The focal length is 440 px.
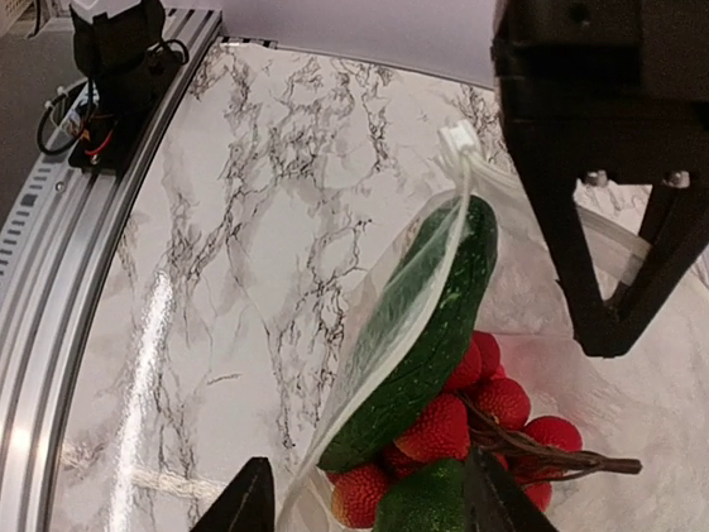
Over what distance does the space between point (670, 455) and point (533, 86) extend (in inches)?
17.85

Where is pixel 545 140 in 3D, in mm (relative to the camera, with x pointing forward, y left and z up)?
(81, -39, 26)

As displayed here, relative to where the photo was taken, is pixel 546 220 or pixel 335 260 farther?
pixel 335 260

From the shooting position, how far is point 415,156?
1.497 feet

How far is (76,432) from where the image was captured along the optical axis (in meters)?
0.273

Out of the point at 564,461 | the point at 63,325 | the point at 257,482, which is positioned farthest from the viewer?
the point at 63,325

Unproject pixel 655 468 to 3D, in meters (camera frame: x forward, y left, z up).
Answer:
(0.330, -0.298, -0.203)

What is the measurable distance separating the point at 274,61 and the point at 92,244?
31.5 cm

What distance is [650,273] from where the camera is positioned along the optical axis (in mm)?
100

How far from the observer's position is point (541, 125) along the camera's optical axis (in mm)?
79

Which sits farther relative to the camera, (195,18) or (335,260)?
(195,18)

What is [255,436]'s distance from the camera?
301 millimetres

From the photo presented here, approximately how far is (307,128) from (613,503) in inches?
19.14

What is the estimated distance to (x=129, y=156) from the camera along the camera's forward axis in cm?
39.0

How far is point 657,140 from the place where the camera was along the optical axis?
7.4cm

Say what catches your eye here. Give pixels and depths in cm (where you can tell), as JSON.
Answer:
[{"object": "metal rail", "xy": [41, 322], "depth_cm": 30.5}, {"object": "cucumber", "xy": [435, 316]}, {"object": "green pepper", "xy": [426, 526], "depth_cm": 15.8}]

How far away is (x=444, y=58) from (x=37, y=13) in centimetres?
63.4

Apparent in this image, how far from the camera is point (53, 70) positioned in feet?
1.446
